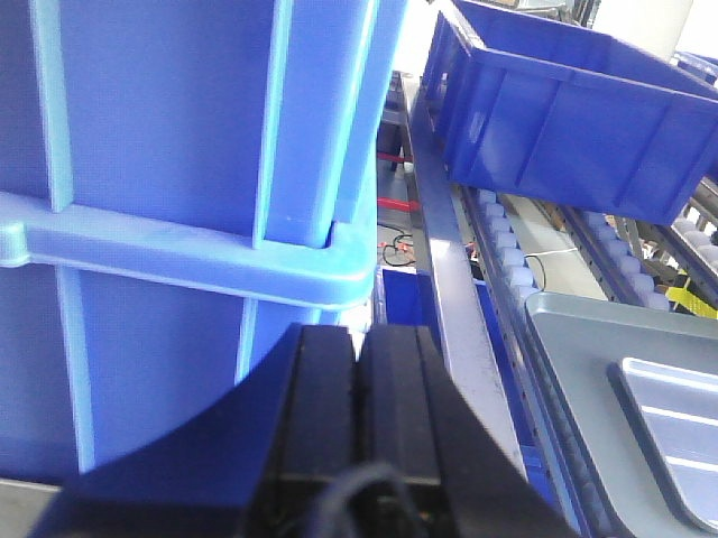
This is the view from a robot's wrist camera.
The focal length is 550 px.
<question>the tall blue crate at x=190, y=169 vs the spot at x=601, y=471, which is further away</question>
<answer>The spot at x=601, y=471.</answer>
<question>What is the distance between the camera and the spot at x=505, y=340?</question>
<answer>~468 mm.</answer>
<question>How much extra depth does the spot at x=622, y=318 have over the spot at x=130, y=148?</question>
<answer>~299 mm.</answer>
<question>Can you tell if the spot at x=533, y=520 is closer to the camera than the spot at x=610, y=383?</question>
<answer>Yes.</answer>
<question>How far is the spot at x=687, y=398 from me, looking through this camera?</question>
<answer>~426 mm.</answer>
